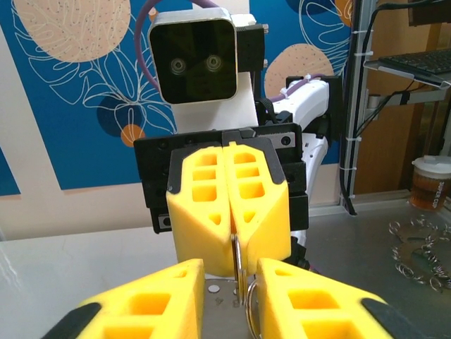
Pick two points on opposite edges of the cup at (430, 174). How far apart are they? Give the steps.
Real size ≈ 14.5 cm
Edge pixels: (429, 209), (432, 156)
Size in pixels = √((432 - 429)² + (209 - 156)²) = 53 px
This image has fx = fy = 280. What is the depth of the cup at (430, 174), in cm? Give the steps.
Depth = focal length · real size / size in pixels = 280 · 14.5 / 53 = 76.6 cm
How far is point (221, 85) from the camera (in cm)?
14.8
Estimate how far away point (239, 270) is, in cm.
9.1
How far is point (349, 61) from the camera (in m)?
0.649
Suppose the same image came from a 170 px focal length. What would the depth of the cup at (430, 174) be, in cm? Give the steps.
Depth = focal length · real size / size in pixels = 170 · 14.5 / 53 = 46.5 cm
